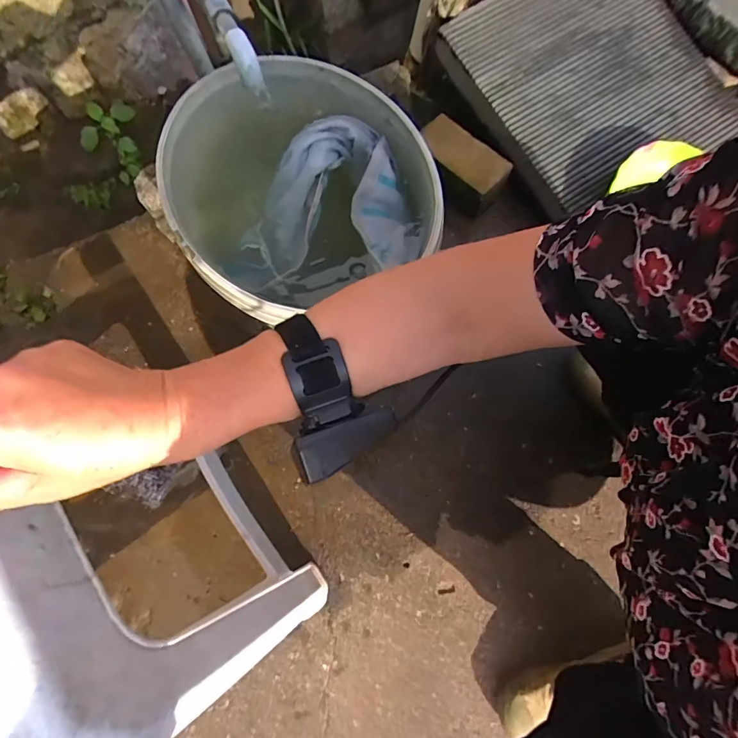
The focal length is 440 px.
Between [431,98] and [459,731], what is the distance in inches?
40.84

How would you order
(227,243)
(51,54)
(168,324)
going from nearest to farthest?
1. (227,243)
2. (168,324)
3. (51,54)

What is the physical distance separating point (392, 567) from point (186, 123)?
64.4 centimetres

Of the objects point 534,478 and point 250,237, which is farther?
point 534,478

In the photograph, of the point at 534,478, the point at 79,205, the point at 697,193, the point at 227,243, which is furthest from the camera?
the point at 79,205

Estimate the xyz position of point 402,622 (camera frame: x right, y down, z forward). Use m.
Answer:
(0.047, 0.358, 0.616)

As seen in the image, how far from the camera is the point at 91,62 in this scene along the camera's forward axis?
1.289m

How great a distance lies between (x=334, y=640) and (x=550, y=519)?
35.5 centimetres

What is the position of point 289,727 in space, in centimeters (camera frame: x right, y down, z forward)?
(-10.7, 48.1, 58.5)

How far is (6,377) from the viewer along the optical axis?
0.211 meters

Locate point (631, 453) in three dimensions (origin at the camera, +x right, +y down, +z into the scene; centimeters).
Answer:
(16.7, 5.4, 27.7)

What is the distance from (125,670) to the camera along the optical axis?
25.6 cm

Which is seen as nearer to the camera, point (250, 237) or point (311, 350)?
point (311, 350)

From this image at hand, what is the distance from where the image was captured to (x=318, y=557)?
643 mm

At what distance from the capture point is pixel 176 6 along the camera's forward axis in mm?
513

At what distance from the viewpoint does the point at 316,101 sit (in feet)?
1.906

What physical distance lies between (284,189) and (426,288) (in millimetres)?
350

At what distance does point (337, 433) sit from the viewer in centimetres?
27.8

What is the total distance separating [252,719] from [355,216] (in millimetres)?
676

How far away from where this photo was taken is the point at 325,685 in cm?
59.7

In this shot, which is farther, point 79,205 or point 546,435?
point 79,205

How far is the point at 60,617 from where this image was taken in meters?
0.241

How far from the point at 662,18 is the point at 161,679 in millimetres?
1193
